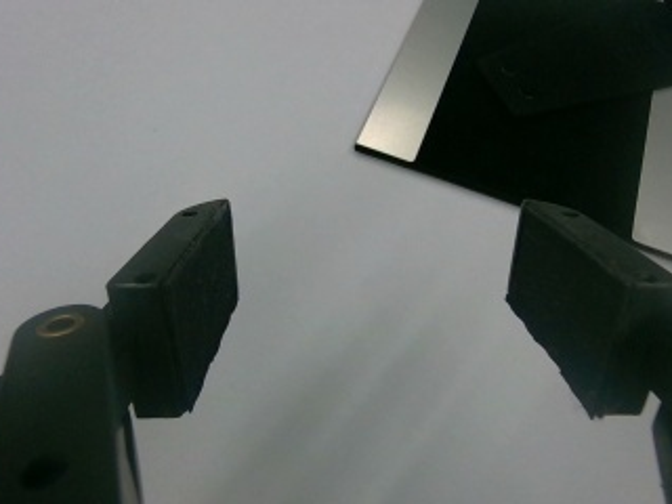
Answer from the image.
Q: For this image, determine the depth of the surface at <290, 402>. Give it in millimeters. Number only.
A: 170
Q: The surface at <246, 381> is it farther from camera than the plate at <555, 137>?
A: no
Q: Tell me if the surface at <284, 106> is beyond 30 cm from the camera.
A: no
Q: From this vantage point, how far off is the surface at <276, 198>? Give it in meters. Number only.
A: 0.207
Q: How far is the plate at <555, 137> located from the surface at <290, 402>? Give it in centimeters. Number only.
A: 17.7
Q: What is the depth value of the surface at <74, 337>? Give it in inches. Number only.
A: 2.8
